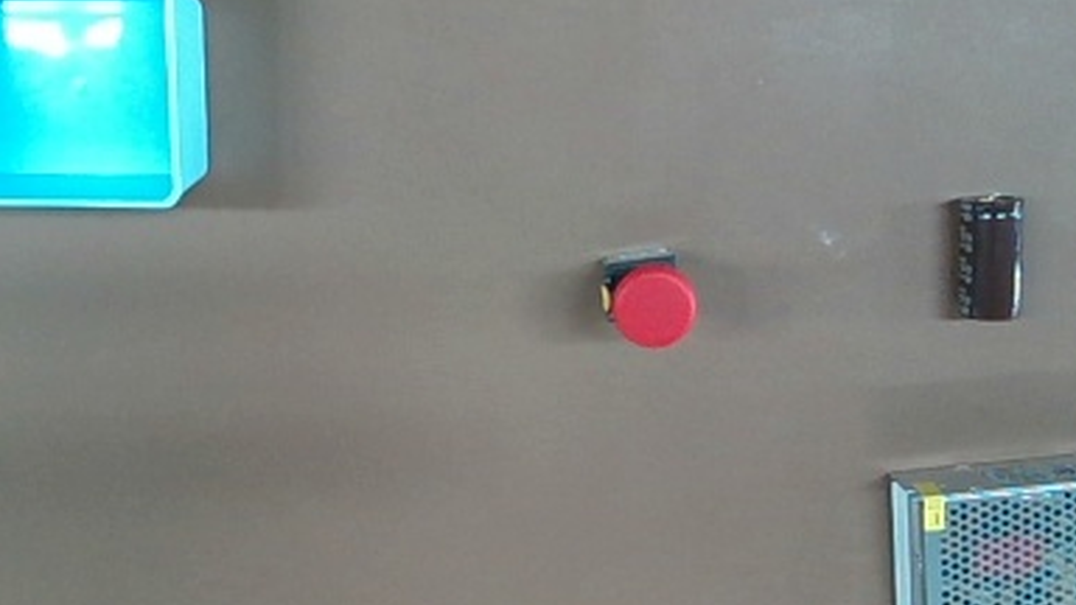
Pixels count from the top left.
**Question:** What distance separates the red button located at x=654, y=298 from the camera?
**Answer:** 49.6 cm

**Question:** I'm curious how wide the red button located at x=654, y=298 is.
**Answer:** 3.8 cm

